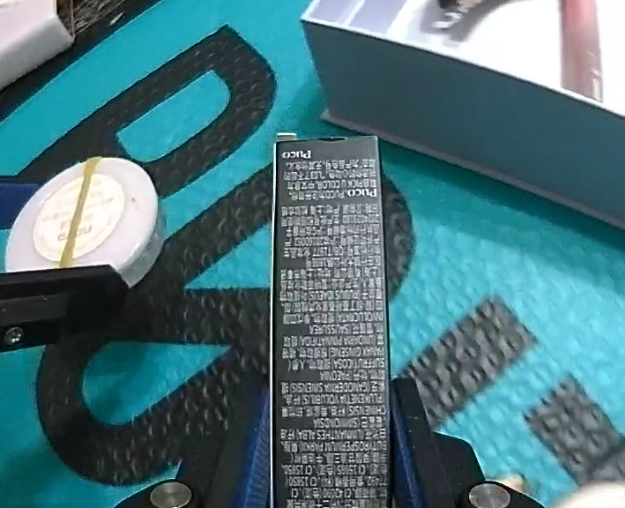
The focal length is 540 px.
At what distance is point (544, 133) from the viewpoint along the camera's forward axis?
0.162 m

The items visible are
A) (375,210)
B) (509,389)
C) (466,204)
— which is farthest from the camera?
(466,204)

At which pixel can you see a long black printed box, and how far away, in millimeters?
(333, 353), 111 millimeters

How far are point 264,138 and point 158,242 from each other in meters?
0.094

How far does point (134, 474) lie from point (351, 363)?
11.9cm

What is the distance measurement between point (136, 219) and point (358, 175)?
0.223ft

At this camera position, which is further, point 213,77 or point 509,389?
point 213,77

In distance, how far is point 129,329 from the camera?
0.682ft

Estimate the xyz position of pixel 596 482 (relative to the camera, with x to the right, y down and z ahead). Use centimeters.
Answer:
(9.1, 7.5, 14.8)

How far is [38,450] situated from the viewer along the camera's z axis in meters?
0.193

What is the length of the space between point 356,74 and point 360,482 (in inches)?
5.59

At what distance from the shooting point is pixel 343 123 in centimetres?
22.2

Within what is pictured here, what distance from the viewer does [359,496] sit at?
0.330ft

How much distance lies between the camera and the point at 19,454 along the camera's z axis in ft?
0.636

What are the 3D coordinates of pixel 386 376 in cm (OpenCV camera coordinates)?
(1.5, 2.5, 10.8)

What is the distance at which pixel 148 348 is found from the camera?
0.665 feet

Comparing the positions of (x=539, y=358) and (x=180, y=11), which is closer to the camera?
(x=539, y=358)

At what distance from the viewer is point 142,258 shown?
0.148 m
